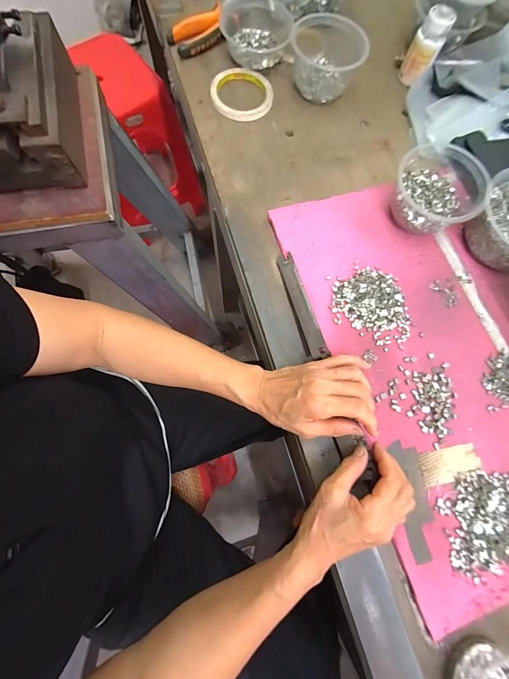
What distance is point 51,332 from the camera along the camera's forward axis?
253 millimetres

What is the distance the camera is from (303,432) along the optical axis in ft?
1.004

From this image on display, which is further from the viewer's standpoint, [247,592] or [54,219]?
[54,219]

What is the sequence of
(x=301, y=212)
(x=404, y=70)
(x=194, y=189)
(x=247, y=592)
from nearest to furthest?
(x=247, y=592) → (x=301, y=212) → (x=404, y=70) → (x=194, y=189)

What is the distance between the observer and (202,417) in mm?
473

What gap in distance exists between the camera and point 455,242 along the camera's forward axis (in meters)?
0.409

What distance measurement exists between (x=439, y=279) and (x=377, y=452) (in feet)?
0.828

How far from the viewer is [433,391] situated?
1.150 ft

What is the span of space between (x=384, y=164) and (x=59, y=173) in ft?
1.587

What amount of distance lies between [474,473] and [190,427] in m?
0.390

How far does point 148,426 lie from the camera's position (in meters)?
0.413

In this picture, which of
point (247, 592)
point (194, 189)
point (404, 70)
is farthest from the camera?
point (194, 189)

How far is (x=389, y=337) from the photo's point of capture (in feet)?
1.201

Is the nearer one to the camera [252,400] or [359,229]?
[252,400]

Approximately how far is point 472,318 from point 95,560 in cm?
50.6

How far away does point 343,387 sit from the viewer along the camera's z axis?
295mm

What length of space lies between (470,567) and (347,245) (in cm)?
40.0

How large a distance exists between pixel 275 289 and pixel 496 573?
402 mm

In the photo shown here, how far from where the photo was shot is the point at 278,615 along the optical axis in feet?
0.902

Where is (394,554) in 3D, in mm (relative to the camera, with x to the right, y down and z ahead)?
(159, 243, 322)

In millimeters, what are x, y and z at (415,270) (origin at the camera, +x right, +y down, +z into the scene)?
(222, -95, 392)

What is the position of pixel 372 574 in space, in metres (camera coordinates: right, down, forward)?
(0.127, 0.253, 0.306)
